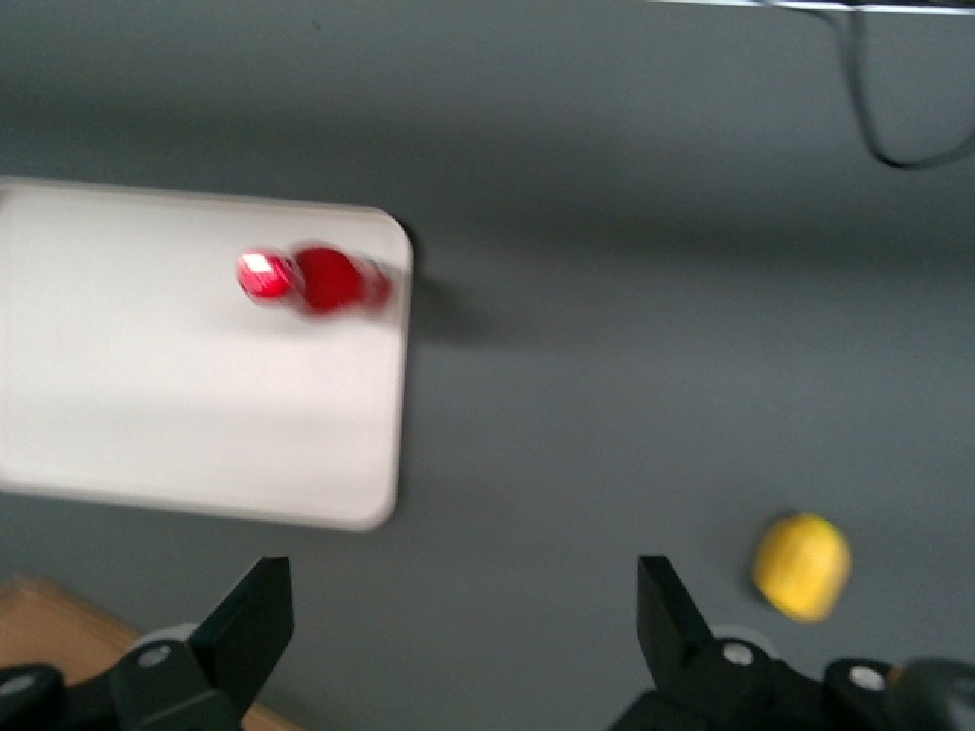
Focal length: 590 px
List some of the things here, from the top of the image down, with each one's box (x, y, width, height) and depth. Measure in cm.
- white tray: [0, 180, 411, 350]; 49.7 cm
- yellow object: [753, 513, 99, 110]; 45.7 cm

